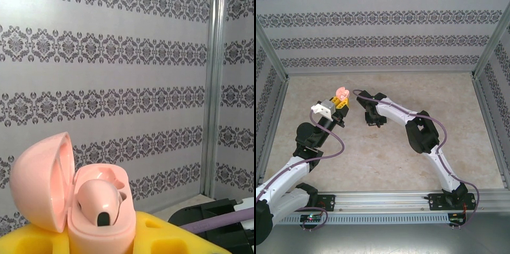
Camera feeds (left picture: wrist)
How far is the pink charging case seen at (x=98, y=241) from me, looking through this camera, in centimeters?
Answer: 6.4 cm.
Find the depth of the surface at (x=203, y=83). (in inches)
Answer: 34.8 in.
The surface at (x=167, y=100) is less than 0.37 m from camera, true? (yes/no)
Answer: No.
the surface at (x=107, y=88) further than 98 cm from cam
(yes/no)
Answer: No.
